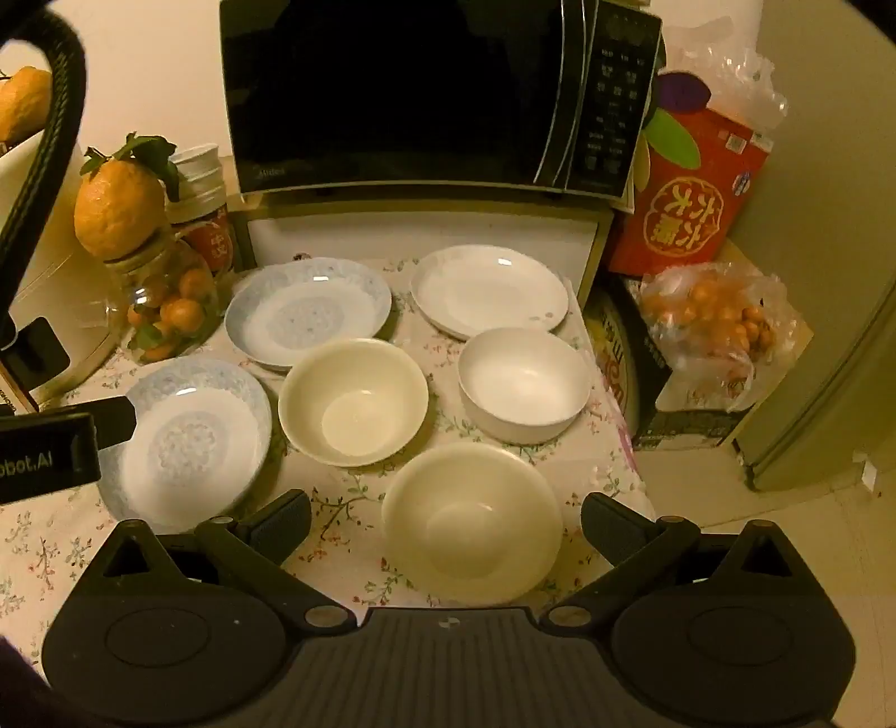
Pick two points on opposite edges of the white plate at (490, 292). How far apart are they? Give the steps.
True size ~ 17.0 cm
Opposite edges: (413, 298), (561, 281)
Size in the image = sqrt((561 - 413)**2 + (298 - 281)**2) = 149 px
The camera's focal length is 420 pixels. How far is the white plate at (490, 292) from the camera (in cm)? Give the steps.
Distance = focal length * true size / size in the image = 420 * 17.0 / 149 = 47.9 cm
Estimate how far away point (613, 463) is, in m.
0.325
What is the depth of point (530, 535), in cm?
26.7
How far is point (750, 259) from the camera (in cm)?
59.9
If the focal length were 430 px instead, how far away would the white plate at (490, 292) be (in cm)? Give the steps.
Distance = focal length * true size / size in the image = 430 * 17.0 / 149 = 49.1 cm
